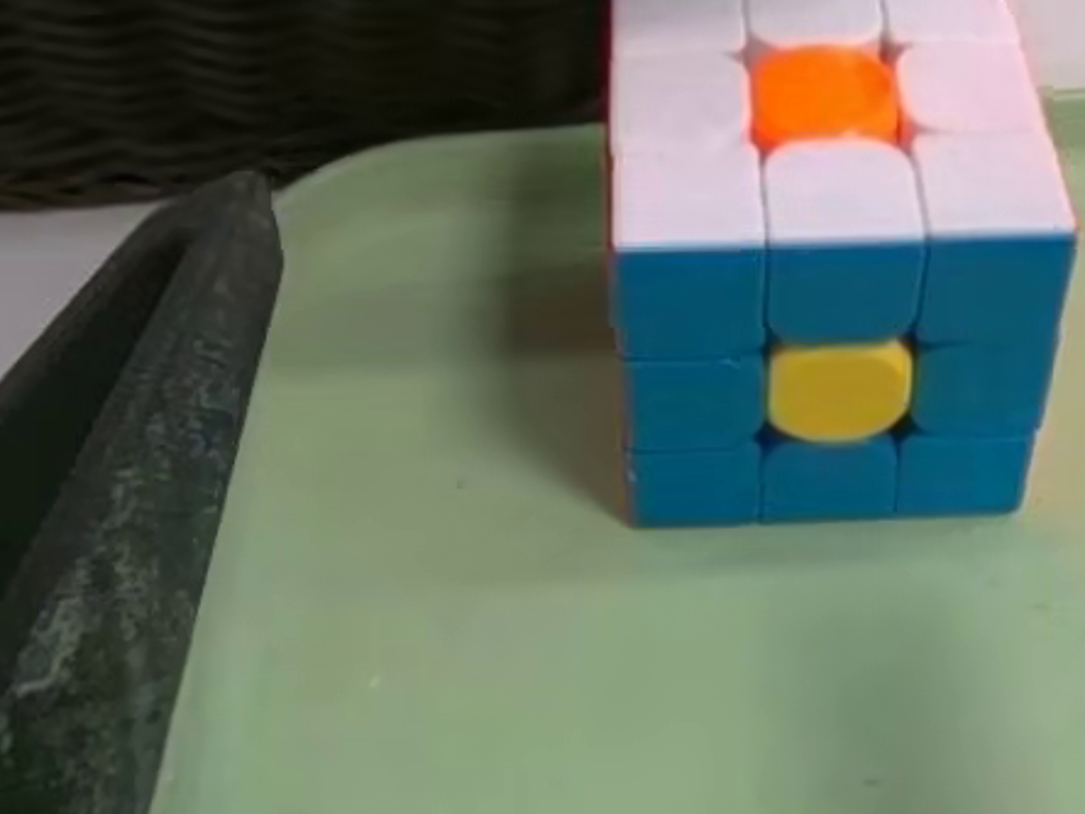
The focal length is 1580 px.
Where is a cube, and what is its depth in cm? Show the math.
Pixel: (836, 245)
Endpoints: (611, 251), (1075, 243)
Apparent size = √((1075 - 611)² + (251 - 243)²) = 464 px
Physical size ≈ 5.5 cm
Distance = focal length · physical size / apparent size = 1580 · 5.5 / 464 = 18.7 cm
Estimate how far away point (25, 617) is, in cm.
7.8
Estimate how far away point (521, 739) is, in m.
0.200
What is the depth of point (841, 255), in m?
0.186
